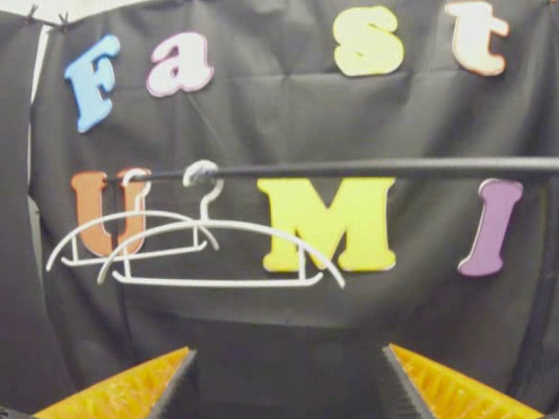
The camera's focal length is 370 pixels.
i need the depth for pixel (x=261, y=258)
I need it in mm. Approx. 962 mm.
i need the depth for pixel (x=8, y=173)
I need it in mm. Approx. 948 mm.
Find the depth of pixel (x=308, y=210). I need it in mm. Approx. 933 mm.
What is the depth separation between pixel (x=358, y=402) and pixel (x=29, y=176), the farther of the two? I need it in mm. Approx. 196 mm.
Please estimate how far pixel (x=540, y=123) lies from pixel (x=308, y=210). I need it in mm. Approx. 726 mm.
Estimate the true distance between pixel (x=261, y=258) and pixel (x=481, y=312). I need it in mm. Approx. 645 mm.
